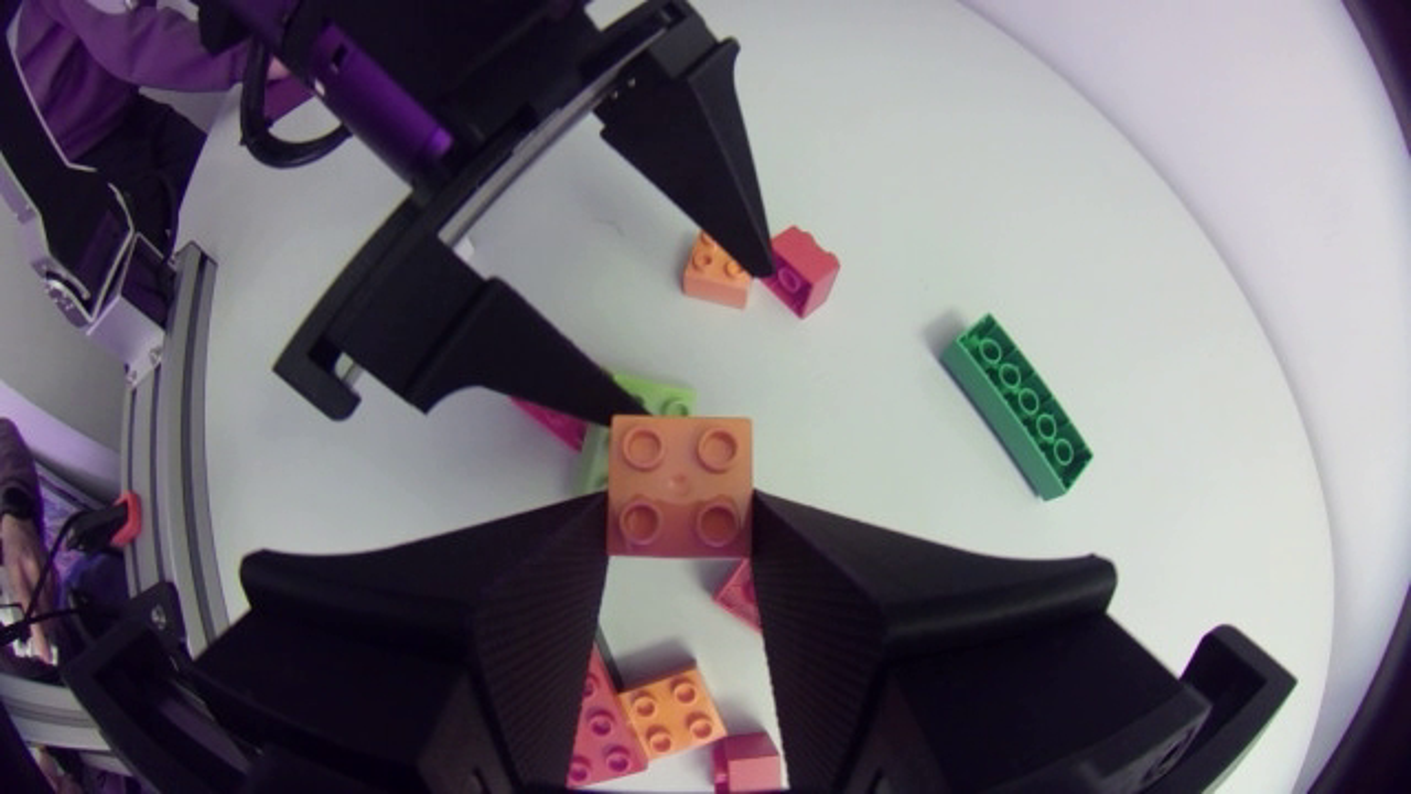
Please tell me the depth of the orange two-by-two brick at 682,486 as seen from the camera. around 11cm
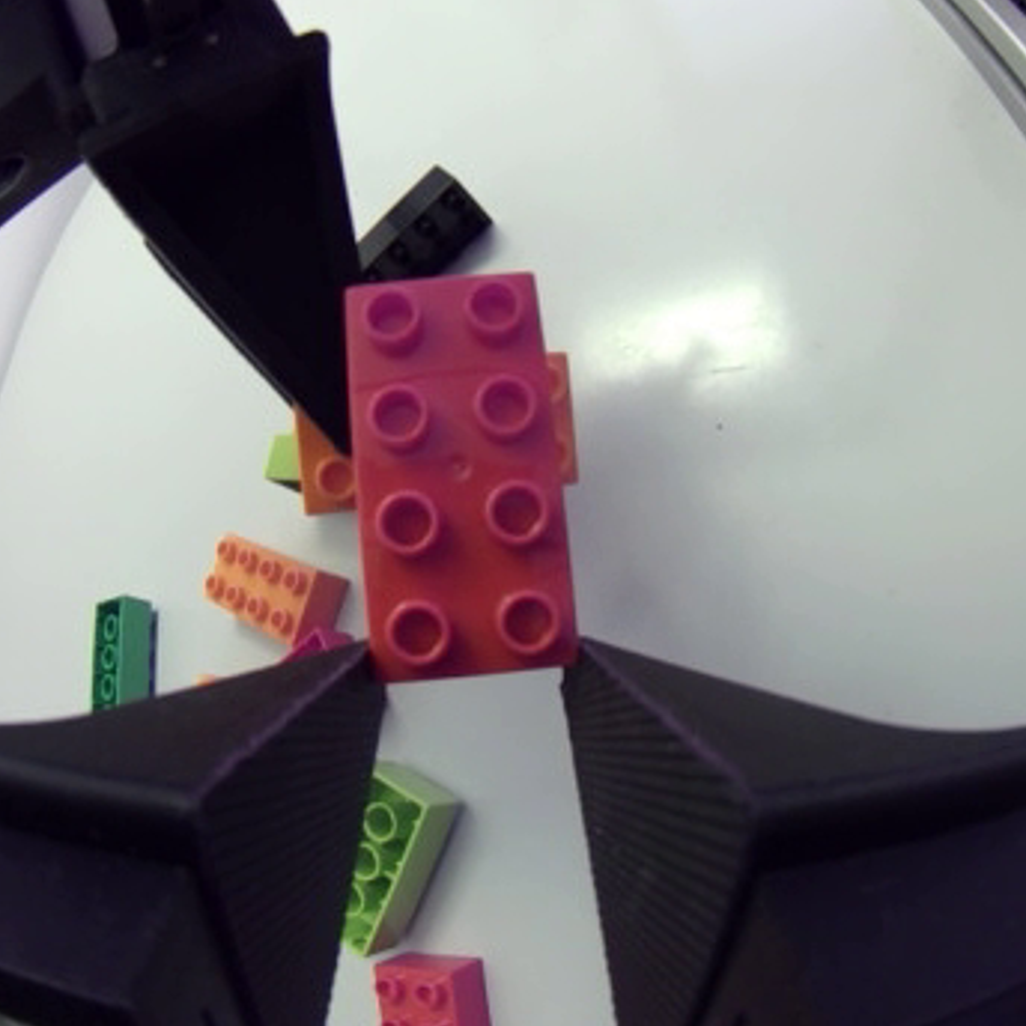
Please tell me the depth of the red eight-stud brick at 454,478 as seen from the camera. around 10cm
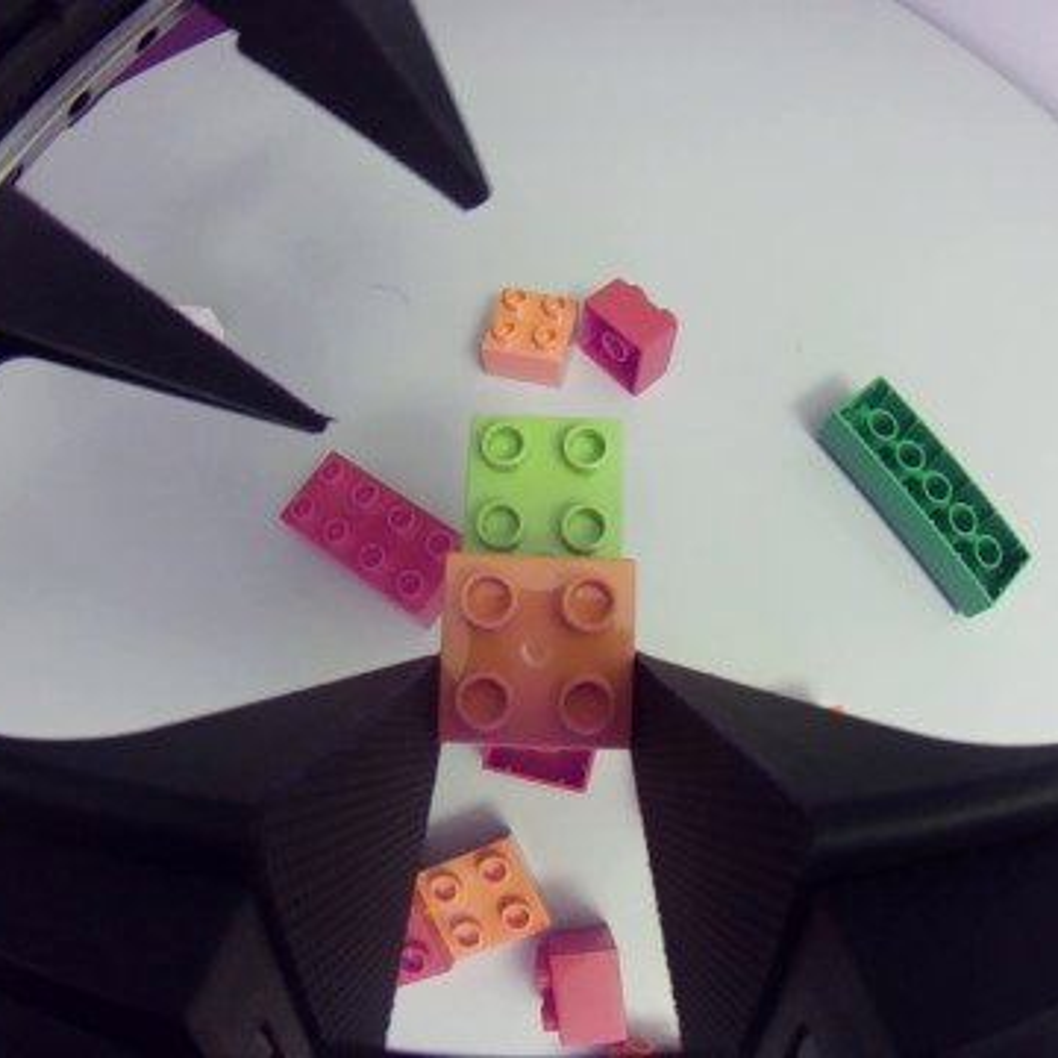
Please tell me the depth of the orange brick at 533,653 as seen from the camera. around 11cm
